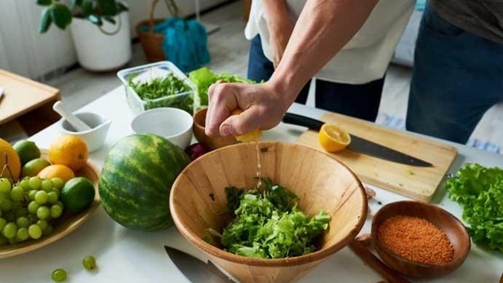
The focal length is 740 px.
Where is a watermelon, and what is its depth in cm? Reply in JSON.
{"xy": [140, 180], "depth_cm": 115.7}
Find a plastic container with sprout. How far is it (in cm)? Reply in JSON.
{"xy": [150, 75], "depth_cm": 155.6}
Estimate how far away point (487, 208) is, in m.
1.19
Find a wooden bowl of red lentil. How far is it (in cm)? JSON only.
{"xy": [419, 238], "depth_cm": 117.0}
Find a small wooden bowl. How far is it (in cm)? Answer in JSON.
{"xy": [436, 220], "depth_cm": 120.1}
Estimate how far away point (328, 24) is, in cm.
126.7
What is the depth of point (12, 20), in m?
2.79
